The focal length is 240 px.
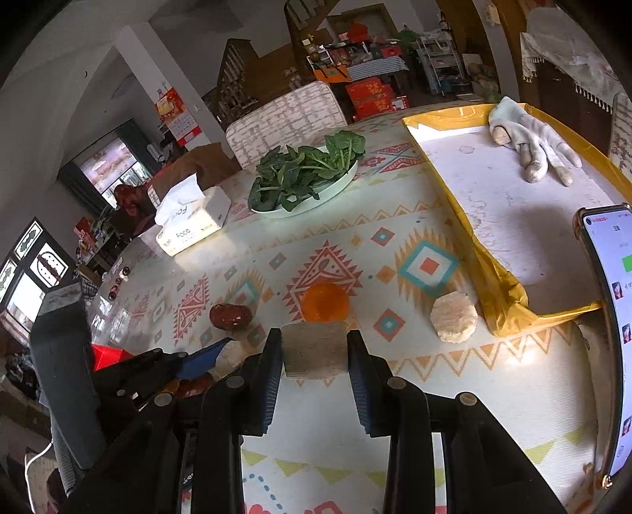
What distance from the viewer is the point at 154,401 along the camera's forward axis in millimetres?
60

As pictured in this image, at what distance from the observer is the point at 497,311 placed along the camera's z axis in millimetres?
101

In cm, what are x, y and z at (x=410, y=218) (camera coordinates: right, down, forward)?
(9.3, -5.2, 21.2)

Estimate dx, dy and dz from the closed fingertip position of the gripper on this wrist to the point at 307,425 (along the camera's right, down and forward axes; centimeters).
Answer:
(-0.5, 6.3, 0.6)

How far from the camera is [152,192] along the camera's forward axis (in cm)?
89.9

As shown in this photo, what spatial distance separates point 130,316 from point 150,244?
0.330 metres

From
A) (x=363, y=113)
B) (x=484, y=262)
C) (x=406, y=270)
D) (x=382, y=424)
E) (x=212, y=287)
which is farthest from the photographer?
(x=363, y=113)

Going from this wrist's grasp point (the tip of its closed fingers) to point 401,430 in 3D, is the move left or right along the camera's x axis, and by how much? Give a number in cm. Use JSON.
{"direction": "right", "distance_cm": 2.5}

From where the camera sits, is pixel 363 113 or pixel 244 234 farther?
pixel 363 113

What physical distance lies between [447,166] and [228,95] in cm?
390.0

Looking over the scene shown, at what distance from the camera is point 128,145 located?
4.090 m

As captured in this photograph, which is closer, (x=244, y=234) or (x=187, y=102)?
(x=244, y=234)

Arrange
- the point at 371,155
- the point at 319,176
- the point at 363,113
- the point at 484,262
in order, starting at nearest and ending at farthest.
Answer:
the point at 484,262, the point at 319,176, the point at 371,155, the point at 363,113

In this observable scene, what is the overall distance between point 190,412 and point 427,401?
0.082 m

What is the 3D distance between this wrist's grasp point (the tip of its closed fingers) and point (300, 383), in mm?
51

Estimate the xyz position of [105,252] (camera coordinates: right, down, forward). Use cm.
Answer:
(-350.2, -34.2, 297.9)

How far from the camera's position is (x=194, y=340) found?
0.239 meters

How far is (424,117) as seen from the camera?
0.264m

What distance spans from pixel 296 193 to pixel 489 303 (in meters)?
0.214

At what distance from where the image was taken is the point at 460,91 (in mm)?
2111

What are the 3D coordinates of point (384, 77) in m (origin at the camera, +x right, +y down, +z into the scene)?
(0.878, -2.373, 2.141)

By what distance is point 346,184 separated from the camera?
0.289 meters

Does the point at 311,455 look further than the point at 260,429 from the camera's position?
Yes

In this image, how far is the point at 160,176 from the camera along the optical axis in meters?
0.849

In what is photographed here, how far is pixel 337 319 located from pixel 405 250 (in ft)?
0.274

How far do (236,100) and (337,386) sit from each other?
4116 millimetres

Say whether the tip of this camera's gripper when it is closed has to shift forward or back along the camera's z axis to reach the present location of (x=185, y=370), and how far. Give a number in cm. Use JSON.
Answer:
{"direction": "forward", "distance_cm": 2.6}
